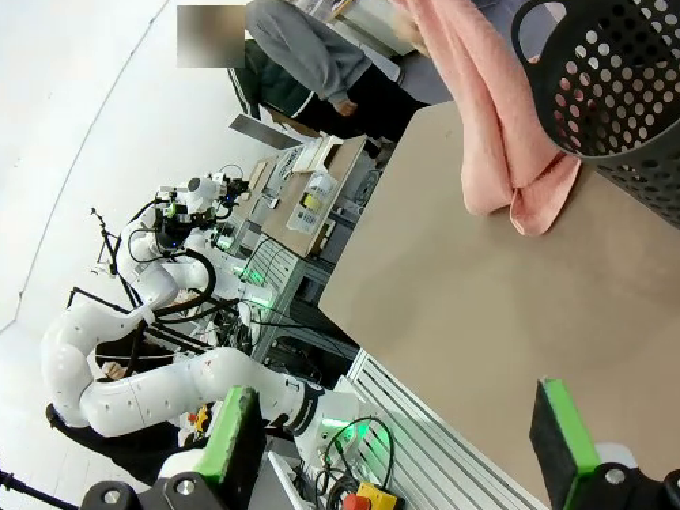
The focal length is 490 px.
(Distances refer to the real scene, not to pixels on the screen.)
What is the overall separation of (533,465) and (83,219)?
398.6 centimetres

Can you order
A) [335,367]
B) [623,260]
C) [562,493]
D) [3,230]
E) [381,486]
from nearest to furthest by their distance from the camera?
[562,493] → [623,260] → [381,486] → [335,367] → [3,230]

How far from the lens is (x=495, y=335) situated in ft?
2.123

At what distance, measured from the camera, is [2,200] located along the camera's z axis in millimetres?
3392

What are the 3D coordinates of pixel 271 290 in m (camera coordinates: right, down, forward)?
(-0.306, 0.156, 2.168)

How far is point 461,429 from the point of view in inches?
24.44

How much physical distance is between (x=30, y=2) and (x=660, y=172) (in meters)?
4.371

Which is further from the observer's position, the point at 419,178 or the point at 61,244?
the point at 61,244

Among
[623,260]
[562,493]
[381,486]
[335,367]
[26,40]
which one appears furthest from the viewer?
[26,40]

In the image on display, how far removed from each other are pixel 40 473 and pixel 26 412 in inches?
22.12

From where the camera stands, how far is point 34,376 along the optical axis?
3421mm

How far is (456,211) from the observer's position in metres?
0.880

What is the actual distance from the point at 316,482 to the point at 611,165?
96.4cm

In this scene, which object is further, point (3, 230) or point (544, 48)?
point (3, 230)

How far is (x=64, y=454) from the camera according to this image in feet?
9.734

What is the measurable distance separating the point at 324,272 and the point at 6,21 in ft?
11.303

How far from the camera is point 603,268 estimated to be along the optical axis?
20.72 inches

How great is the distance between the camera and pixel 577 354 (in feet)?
1.672

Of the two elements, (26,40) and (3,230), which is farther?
(3,230)

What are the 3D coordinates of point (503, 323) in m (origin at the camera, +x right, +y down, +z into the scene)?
(0.223, 0.093, 0.644)

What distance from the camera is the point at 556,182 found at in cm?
64.2

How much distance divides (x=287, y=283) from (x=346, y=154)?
2.092ft

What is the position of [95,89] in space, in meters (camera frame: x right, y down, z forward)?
(-1.960, -1.312, 3.445)
